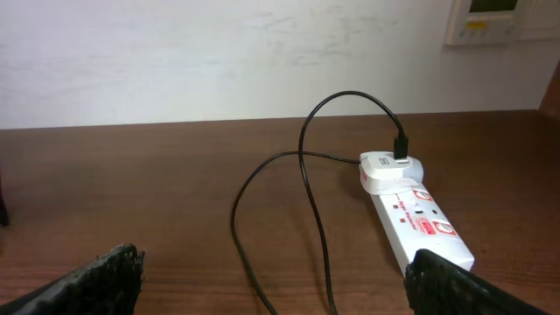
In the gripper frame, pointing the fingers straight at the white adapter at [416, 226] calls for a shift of 144mm to the right and 117mm down.
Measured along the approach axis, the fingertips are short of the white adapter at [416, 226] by 168mm.
